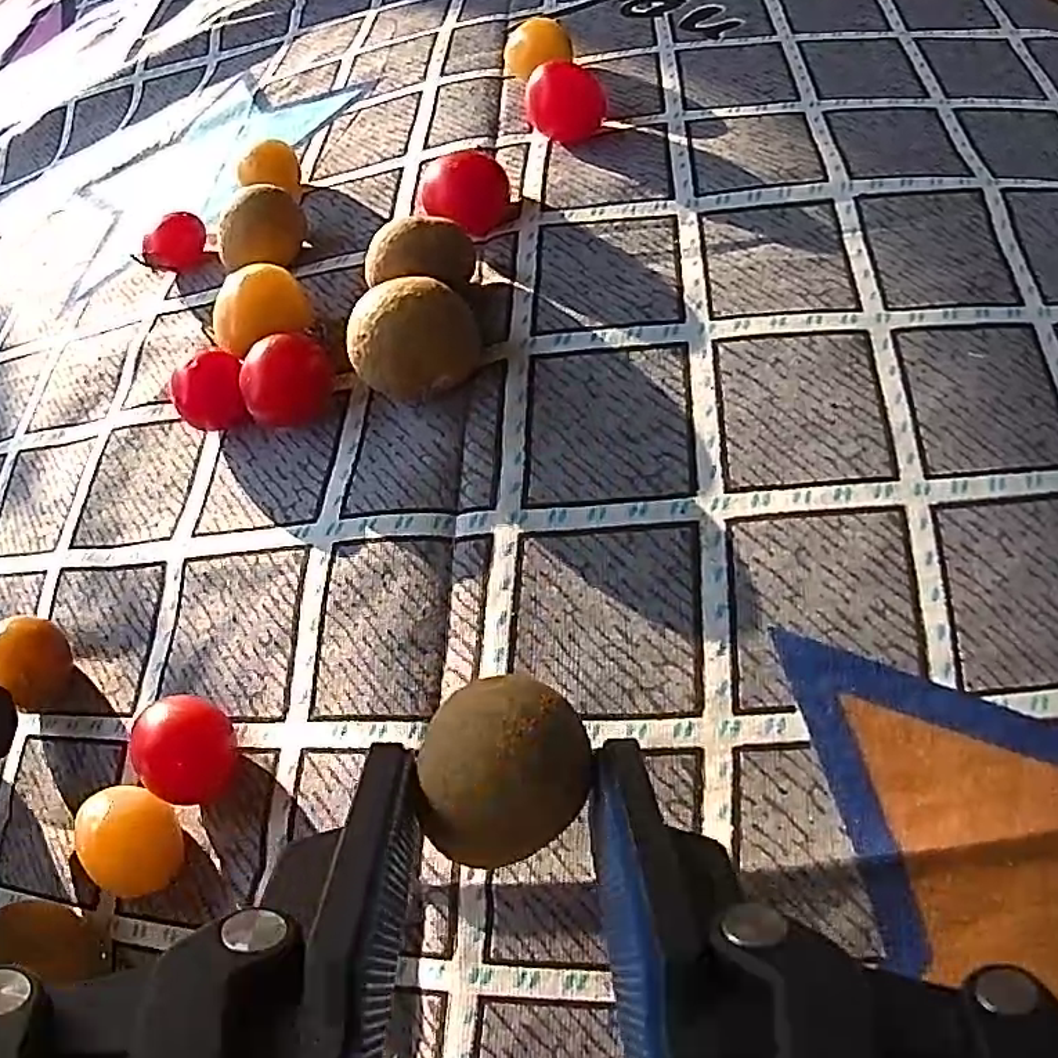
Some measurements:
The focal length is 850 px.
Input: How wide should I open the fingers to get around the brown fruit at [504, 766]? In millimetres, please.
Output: about 23 millimeters
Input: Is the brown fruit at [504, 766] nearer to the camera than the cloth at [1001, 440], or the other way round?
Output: the brown fruit
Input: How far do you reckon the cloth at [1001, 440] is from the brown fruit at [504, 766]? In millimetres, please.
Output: about 115 millimeters
